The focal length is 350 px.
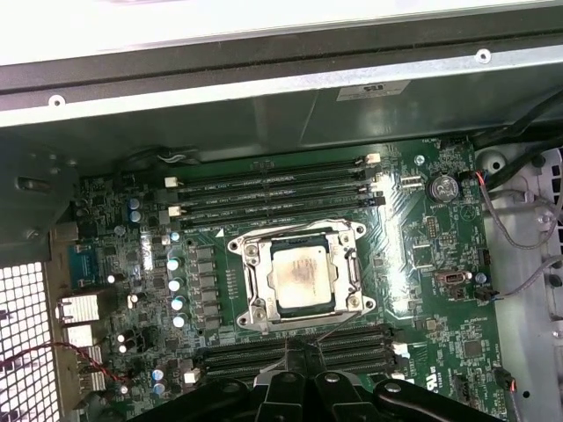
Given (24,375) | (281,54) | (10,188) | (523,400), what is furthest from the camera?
(523,400)

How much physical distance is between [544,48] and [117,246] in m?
0.263

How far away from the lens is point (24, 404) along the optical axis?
190mm

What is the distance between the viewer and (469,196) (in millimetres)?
264

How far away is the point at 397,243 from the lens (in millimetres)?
261

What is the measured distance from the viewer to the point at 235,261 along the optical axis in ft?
0.842

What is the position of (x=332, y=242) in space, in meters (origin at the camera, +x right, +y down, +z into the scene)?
(0.037, 0.020, 0.253)

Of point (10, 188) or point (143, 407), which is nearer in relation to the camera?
point (10, 188)

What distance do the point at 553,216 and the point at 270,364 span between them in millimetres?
247

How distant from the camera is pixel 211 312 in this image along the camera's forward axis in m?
0.248

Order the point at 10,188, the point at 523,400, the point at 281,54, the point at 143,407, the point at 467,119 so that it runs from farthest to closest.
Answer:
the point at 523,400
the point at 143,407
the point at 467,119
the point at 10,188
the point at 281,54

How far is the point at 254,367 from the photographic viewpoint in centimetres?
25.2

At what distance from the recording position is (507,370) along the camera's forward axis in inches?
10.02

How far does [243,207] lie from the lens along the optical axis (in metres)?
0.256

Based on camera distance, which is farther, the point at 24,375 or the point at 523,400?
the point at 523,400

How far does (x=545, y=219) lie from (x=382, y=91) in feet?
0.696

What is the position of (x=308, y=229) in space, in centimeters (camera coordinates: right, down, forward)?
(2.0, 1.0, 25.6)

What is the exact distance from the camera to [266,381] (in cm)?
11.0

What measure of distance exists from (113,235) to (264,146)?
129 mm

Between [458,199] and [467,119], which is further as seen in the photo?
[458,199]

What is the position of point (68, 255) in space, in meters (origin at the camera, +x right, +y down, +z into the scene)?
(-0.149, 0.028, 0.241)

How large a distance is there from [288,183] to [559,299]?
238 mm

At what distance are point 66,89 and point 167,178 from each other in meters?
0.132
